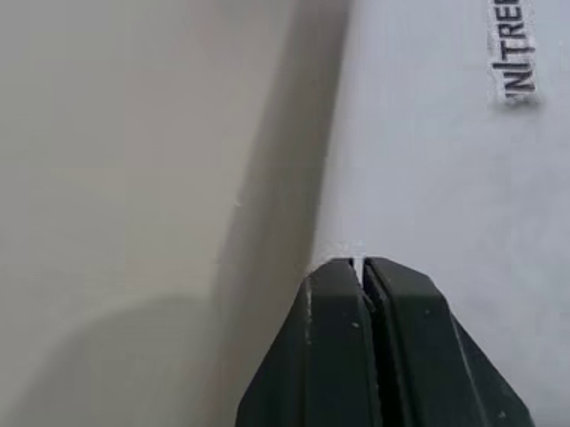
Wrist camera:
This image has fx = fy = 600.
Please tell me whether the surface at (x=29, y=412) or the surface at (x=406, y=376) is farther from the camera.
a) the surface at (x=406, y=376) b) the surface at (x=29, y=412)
b
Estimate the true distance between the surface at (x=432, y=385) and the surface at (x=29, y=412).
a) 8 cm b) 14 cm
a
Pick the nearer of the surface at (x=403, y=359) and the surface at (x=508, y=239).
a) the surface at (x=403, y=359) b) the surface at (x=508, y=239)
a
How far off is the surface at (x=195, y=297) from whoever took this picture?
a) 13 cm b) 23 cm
a
